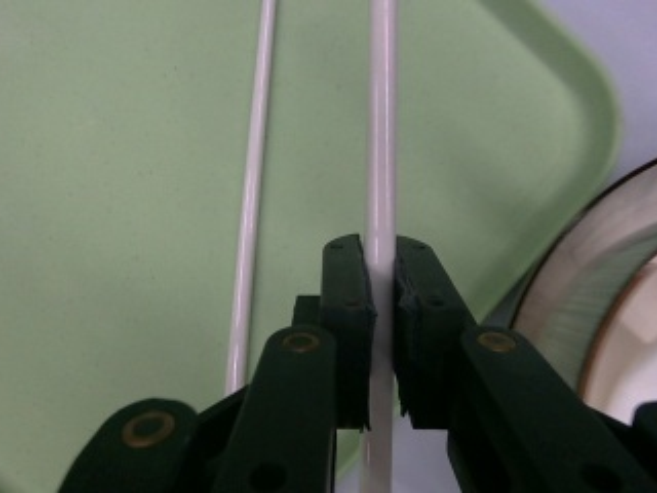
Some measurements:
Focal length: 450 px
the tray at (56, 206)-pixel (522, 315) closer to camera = pixel (522, 315)
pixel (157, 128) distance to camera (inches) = 6.5
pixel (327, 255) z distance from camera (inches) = 3.8
